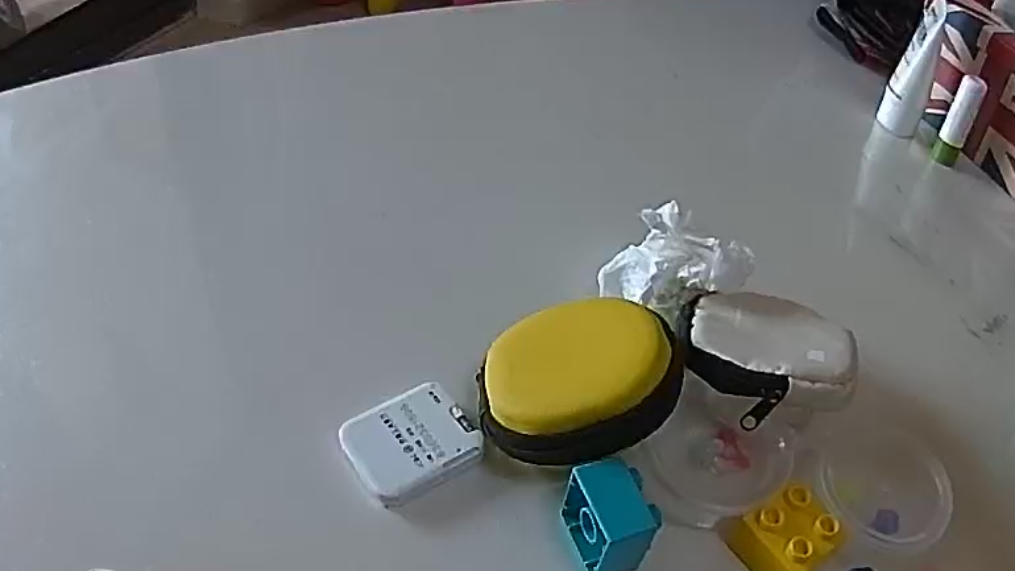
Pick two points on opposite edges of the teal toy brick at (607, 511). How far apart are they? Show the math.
Real size ≈ 4.0 cm
Opposite edges: (584, 466), (635, 567)
Apparent size = √((635 - 584)² + (567 - 466)²) = 113 px
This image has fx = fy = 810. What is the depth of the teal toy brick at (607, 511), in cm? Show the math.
Depth = focal length · real size / apparent size = 810 · 4.0 / 113 = 28.7 cm
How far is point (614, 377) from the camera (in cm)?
28.2
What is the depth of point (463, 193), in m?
0.424
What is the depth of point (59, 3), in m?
1.536
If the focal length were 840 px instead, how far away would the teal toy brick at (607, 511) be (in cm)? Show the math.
Depth = focal length · real size / apparent size = 840 · 4.0 / 113 = 29.7 cm
